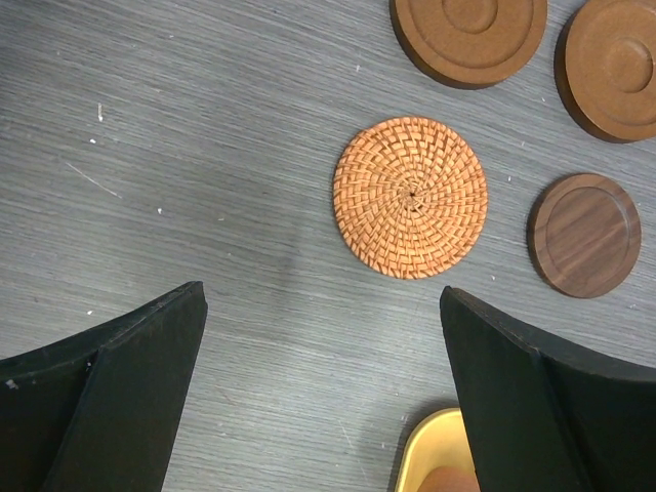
please estimate depth for the spot at (x=185, y=452)
I need it in cm.
around 24.7cm

What is the distance between the camera and the spot at (x=433, y=314)? I need it in cm.
around 27.2cm

How far into the scene is the spot at (x=641, y=320), counting from the camera? I need it in cm.
around 30.0cm

The spot at (x=187, y=302) or the spot at (x=448, y=182), farther from camera?
the spot at (x=448, y=182)

Quick one: depth of the spot at (x=507, y=155)? I need it in cm.
around 28.1cm

What's the depth to the spot at (x=356, y=412)? I need it in cm.
around 26.4cm

How far would I have to move to get from the spot at (x=448, y=182) to the spot at (x=185, y=452) in a straight line? I need it in cm.
around 24.1cm

